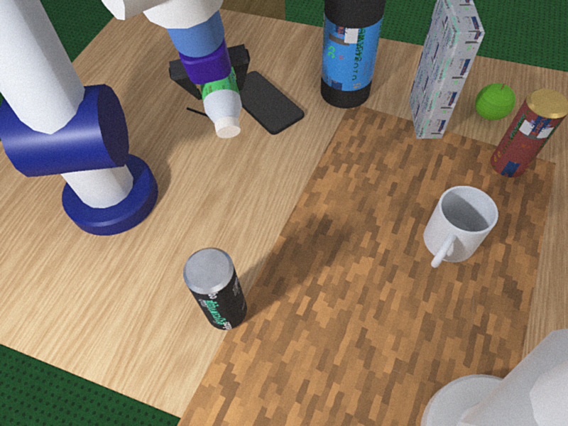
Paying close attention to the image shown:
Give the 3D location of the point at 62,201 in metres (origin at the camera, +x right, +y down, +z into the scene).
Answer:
(-0.321, -0.017, 0.615)

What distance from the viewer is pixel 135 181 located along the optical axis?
627 millimetres

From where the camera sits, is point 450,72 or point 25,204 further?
point 25,204

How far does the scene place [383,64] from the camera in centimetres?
79.3

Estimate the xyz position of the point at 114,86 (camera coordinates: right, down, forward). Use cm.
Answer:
(-31.6, -23.7, 79.0)

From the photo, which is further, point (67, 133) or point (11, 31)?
point (67, 133)

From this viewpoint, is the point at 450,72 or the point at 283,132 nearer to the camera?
the point at 450,72

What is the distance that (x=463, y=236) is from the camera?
51.8 cm

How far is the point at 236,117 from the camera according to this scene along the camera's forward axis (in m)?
0.53

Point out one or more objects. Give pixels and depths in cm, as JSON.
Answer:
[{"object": "mug", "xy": [463, 216], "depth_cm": 59.2}, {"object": "can", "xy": [529, 132], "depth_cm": 56.5}, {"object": "box", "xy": [444, 65], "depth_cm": 57.0}]

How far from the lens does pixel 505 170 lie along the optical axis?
0.63 meters

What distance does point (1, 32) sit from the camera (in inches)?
15.15

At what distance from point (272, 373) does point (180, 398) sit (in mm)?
111

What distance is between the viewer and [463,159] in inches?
26.32

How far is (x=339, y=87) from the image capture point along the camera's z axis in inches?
27.60

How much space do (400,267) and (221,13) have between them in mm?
661

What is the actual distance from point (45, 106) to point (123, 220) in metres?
0.19

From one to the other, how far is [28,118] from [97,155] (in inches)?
3.08
